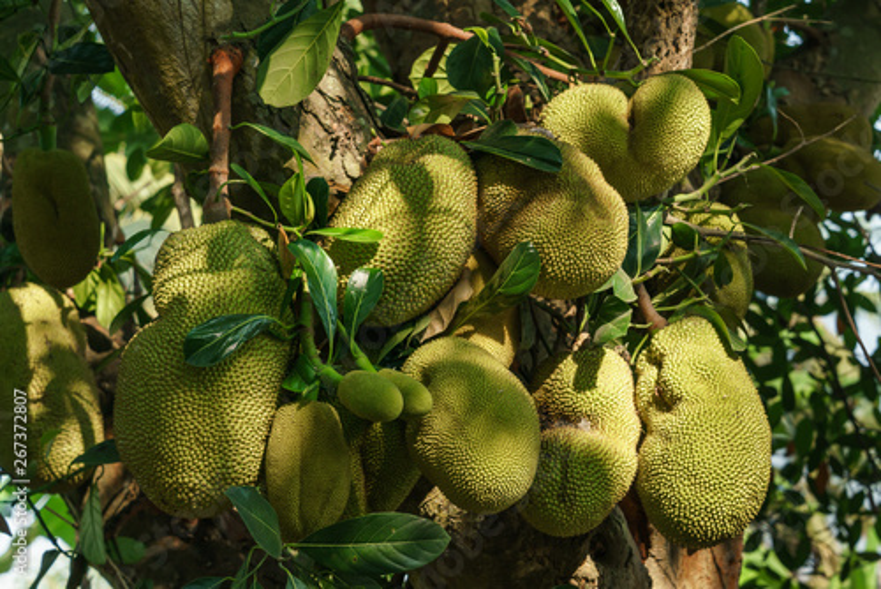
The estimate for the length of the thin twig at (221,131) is 0.7ft.
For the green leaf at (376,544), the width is 0.2ft.
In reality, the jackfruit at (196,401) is 0.6ft wide.
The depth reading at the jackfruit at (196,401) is 4.6ft.
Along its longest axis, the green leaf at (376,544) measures 0.5ft.
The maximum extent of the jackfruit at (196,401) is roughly 1.1ft.
